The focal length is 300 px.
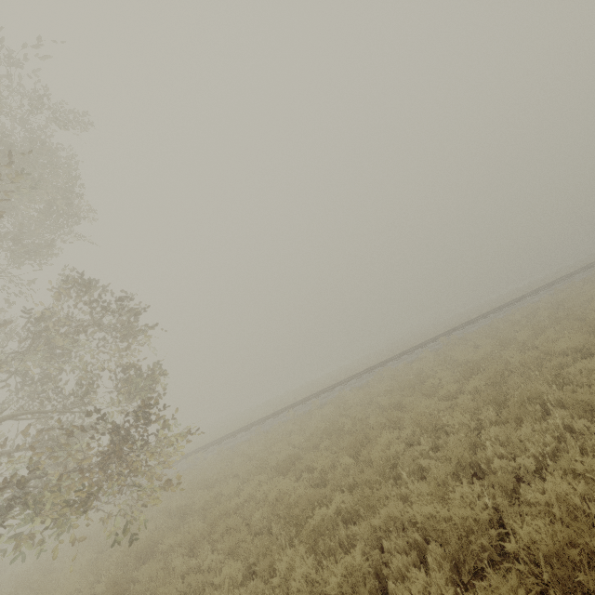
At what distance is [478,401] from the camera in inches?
297

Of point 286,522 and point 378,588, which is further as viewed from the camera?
point 286,522

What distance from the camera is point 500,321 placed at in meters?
19.5

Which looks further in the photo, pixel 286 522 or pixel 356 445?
pixel 356 445

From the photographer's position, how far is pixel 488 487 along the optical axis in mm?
5027

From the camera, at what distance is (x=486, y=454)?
5.40 m

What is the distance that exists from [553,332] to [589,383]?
22.2 ft

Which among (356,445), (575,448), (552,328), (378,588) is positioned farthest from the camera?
(552,328)

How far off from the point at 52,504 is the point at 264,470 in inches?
240

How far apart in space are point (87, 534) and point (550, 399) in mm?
18206

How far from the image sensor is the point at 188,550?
23.3 ft

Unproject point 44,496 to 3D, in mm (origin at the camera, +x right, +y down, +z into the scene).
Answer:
(-5558, 4375, 6527)

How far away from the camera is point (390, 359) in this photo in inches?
869

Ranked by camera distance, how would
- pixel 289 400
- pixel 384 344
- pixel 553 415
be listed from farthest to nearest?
pixel 384 344 > pixel 289 400 > pixel 553 415

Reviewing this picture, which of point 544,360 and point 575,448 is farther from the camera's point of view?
point 544,360

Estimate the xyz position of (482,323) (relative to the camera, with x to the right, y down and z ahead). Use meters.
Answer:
(13.43, 1.86, 21.66)

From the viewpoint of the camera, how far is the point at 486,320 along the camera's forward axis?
21766 mm

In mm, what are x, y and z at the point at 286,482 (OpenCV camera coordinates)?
(-279, 4810, 7754)

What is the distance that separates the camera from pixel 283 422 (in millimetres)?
19328

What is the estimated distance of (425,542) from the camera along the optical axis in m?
4.38

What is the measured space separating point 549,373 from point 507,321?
13.7 metres

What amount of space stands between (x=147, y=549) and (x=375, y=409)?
8.82m
